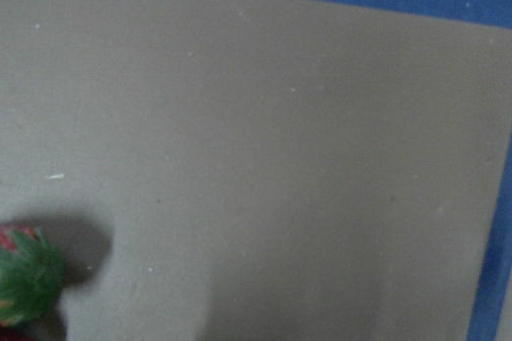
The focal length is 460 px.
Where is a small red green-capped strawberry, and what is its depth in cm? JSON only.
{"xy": [4, 271], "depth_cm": 12.7}
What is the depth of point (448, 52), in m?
0.144
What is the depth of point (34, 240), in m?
0.135
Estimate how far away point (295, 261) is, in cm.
15.4
